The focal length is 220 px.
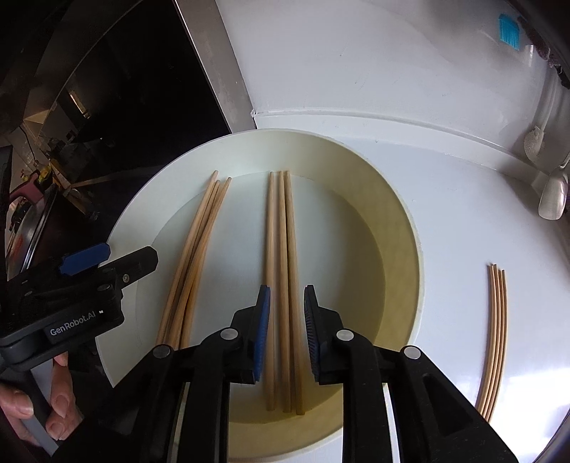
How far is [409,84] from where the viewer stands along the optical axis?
7.88 inches

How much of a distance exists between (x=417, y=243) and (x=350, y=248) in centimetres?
7.4

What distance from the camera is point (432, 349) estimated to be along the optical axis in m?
0.152

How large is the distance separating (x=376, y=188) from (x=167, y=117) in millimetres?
296

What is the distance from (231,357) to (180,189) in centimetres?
23.1

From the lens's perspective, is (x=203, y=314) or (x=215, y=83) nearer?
(x=203, y=314)

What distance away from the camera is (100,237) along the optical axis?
0.249 metres

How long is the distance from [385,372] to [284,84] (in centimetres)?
34.0

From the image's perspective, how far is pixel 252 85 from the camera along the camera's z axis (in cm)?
26.8

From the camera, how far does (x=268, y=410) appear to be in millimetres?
134

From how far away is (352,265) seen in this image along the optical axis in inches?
7.18

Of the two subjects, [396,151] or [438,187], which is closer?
[438,187]

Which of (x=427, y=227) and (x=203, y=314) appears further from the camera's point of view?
(x=427, y=227)

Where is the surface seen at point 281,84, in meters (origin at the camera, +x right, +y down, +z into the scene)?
(-0.007, -0.230, 0.259)

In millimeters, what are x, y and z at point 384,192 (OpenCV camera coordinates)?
(75, -39, 154)

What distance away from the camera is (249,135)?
214 millimetres

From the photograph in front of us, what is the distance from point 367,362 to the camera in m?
0.061
